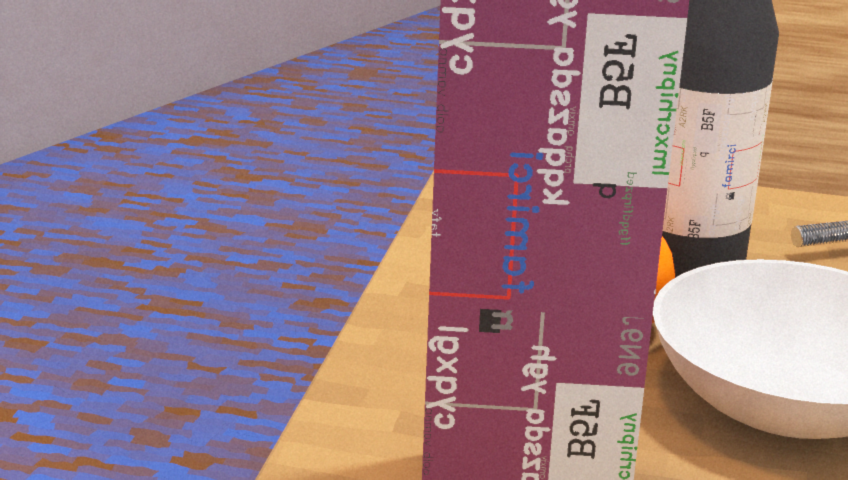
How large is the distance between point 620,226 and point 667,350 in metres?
0.163

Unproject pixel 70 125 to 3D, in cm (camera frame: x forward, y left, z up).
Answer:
(324.9, 80.3, 26.0)

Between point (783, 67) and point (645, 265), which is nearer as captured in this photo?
point (645, 265)

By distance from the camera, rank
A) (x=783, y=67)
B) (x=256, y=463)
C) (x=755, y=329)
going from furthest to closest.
(x=256, y=463) → (x=783, y=67) → (x=755, y=329)

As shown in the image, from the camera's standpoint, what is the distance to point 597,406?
19.63 inches

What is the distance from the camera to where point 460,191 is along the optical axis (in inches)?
18.37

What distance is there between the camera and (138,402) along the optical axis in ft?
7.445

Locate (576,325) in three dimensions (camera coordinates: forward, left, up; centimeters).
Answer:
(48.5, -5.2, -2.9)

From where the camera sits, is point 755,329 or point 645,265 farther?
point 755,329

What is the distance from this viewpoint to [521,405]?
500 millimetres

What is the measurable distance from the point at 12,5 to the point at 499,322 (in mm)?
2738

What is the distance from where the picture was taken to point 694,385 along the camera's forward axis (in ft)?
2.000

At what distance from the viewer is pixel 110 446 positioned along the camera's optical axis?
7.074 feet

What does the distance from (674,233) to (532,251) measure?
0.250m

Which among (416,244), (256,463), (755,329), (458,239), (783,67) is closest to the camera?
(458,239)

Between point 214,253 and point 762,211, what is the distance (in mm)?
2014

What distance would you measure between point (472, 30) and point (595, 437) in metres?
0.155

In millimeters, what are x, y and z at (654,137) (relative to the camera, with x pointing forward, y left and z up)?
(455, -73, 33)

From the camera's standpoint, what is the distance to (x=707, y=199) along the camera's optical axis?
2.286 ft

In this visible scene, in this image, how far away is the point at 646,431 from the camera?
0.620 meters

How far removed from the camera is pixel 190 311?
8.349 feet

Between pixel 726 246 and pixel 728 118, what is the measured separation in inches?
2.72

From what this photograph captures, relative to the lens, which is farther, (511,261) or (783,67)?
(783,67)
